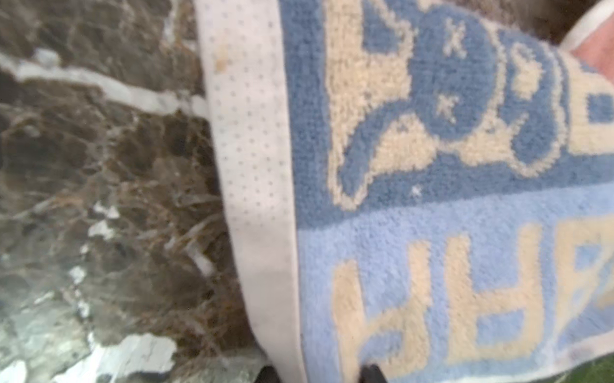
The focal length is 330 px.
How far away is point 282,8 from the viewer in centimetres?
6.2

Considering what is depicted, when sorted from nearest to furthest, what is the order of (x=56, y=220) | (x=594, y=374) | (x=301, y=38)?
(x=301, y=38), (x=56, y=220), (x=594, y=374)

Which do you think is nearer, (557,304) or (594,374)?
(557,304)

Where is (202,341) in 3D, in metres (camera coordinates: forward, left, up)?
(0.101, 0.032, -0.043)

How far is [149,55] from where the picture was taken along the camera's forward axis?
0.086 m

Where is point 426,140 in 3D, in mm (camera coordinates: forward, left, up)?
(82, -30, 12)

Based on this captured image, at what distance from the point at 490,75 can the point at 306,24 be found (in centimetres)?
5.3

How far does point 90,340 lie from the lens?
91 millimetres

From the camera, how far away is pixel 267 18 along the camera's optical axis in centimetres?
6.2

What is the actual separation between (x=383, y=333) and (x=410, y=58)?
0.066 m

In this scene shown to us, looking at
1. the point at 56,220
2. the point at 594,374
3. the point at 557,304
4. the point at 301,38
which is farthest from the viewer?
the point at 594,374

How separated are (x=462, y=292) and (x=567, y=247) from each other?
4.3cm

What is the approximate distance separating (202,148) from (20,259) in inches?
1.96

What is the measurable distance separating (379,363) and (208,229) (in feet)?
0.195

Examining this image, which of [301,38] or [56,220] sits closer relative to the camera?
[301,38]

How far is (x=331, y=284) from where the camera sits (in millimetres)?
77

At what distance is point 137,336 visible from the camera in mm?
95

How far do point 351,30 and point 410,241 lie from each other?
5.1cm

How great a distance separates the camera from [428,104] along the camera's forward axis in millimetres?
80

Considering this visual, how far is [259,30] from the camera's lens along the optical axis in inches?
2.44

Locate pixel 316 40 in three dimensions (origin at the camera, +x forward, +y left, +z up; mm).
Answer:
(65, -2, 28)

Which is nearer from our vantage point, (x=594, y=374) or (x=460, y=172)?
(x=460, y=172)

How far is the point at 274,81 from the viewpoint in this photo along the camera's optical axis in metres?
0.064
